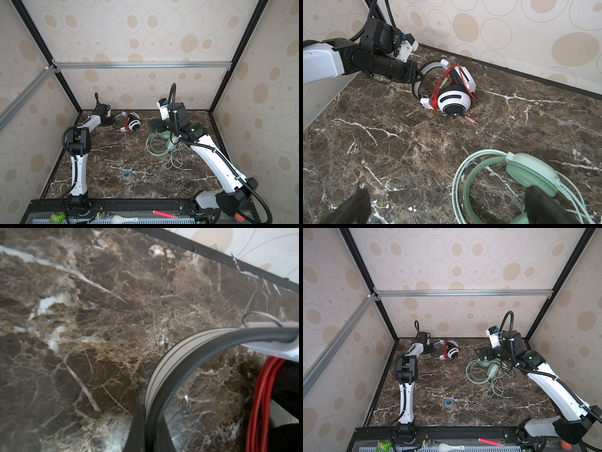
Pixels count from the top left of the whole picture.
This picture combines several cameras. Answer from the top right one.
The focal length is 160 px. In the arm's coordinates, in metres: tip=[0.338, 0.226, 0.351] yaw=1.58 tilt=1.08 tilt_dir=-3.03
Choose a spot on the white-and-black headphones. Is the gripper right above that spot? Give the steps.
White-and-black headphones: at (453, 101)
Going straight down, the gripper lands at: (472, 213)
Gap right in the image ≈ -0.025 m
Gap up in the image ≈ 0.238 m
Image right, in the arm's axes = (cos(yaw), sin(yaw)) = (cos(1.58), sin(1.58)) = (-0.009, 1.000)
Image up, in the arm's axes = (-sin(yaw), cos(yaw)) = (-1.000, -0.009)
Move = gap right × image right + gap up × image up = -0.025 × (-0.009, 1.000) + 0.238 × (-1.000, -0.009) = (-0.238, -0.027) m
New position = tip + move = (0.338, 0.226) + (-0.238, -0.027) = (0.100, 0.199) m
Length of the move = √((-0.238)² + (-0.027)²) = 0.240 m
Lined up (within 0.02 m)? 0.240 ≥ 0.02, so no
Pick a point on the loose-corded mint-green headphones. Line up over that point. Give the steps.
Loose-corded mint-green headphones: at (529, 177)
Going straight down, the gripper lands at: (472, 213)
Gap right in the image ≈ 0.116 m
Gap up in the image ≈ 0.051 m
Image right, in the arm's axes = (cos(yaw), sin(yaw)) = (cos(1.58), sin(1.58)) = (-0.009, 1.000)
Image up, in the arm's axes = (-sin(yaw), cos(yaw)) = (-1.000, -0.009)
Move = gap right × image right + gap up × image up = 0.116 × (-0.009, 1.000) + 0.051 × (-1.000, -0.009) = (-0.052, 0.116) m
New position = tip + move = (0.338, 0.226) + (-0.052, 0.116) = (0.286, 0.342) m
Length of the move = √((-0.052)² + 0.116²) = 0.127 m
Lined up before moving (within 0.02 m)? 0.127 ≥ 0.02, so no
